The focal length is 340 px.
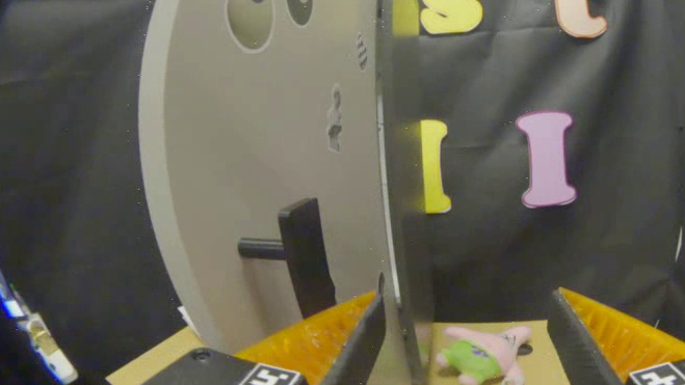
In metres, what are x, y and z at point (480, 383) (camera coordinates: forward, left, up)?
(0.571, -0.246, -0.471)

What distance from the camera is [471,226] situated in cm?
88.7

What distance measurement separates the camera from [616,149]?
0.682 meters

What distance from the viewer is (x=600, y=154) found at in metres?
0.706

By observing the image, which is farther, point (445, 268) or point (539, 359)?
point (445, 268)

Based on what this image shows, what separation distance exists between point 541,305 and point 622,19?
40.85 inches

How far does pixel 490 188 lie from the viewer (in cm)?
84.7

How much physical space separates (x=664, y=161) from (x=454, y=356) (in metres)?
0.821

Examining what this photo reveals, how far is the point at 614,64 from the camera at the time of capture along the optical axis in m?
0.634

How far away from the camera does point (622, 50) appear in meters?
0.614

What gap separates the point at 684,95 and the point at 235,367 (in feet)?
3.533

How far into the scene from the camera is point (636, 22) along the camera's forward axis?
22.51 inches

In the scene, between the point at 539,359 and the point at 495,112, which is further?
the point at 495,112

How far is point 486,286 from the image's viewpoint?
90.7cm

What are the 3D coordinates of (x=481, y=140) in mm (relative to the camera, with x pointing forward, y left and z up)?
(833, -362, 159)

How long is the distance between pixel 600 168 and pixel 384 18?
0.739 m
